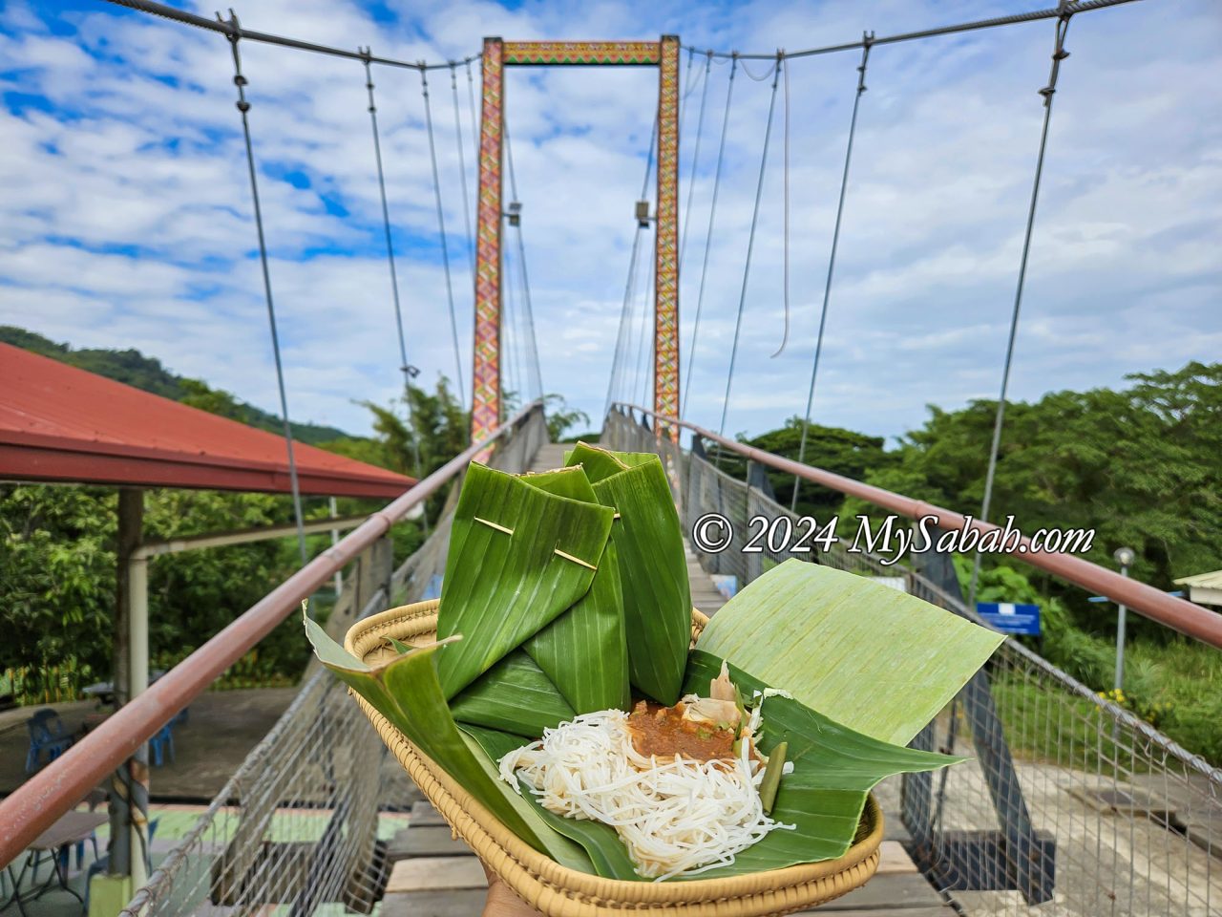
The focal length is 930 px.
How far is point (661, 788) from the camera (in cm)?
51.3
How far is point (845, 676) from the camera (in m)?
0.59
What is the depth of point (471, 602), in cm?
59.7
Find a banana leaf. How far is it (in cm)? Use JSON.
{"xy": [797, 798], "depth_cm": 52.4}
